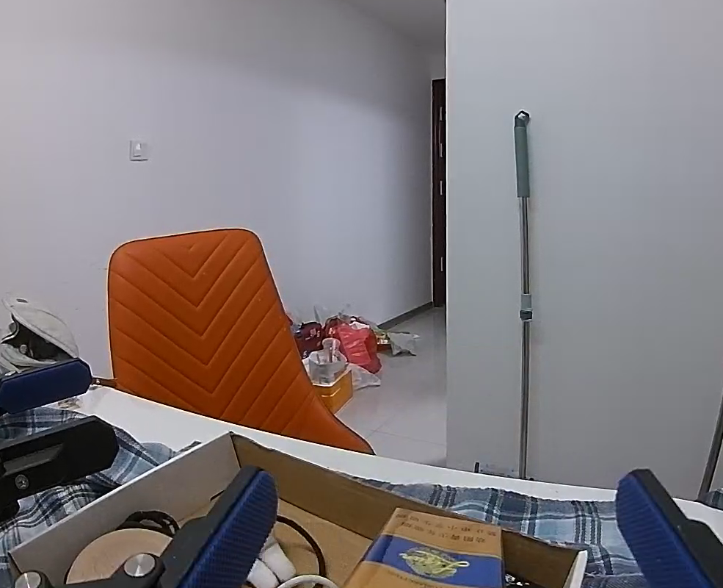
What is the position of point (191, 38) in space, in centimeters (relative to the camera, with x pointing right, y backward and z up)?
(-86.2, -181.1, 122.5)

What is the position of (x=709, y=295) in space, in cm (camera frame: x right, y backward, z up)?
(87.0, -89.6, 2.0)

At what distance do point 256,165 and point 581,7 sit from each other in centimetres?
178.0

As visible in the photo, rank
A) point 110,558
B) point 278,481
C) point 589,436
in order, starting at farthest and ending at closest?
point 589,436 > point 278,481 > point 110,558

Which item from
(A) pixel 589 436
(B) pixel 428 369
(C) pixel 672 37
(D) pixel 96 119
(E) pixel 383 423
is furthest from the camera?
(B) pixel 428 369

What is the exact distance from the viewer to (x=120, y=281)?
79.6 centimetres

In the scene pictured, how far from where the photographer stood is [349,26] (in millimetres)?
2833

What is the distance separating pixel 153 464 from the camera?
0.911 feet

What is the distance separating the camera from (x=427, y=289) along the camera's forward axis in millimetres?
4197

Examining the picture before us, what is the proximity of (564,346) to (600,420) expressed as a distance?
0.244 meters

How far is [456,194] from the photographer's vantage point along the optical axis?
1248 mm

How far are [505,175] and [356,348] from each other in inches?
59.33

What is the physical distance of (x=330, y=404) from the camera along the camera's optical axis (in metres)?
2.079

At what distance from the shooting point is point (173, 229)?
192.2 cm

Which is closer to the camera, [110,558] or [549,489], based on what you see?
[110,558]

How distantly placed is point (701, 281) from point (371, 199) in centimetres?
260.8

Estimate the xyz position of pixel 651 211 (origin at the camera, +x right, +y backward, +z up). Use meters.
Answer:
(0.717, -0.959, 0.231)

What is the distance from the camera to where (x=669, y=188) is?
3.026 feet

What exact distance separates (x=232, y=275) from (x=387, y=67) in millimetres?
3006

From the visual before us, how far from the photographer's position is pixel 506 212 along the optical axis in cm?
117.8

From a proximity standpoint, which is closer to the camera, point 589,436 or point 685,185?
point 685,185

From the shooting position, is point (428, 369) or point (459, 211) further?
point (428, 369)

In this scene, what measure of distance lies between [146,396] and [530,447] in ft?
3.484
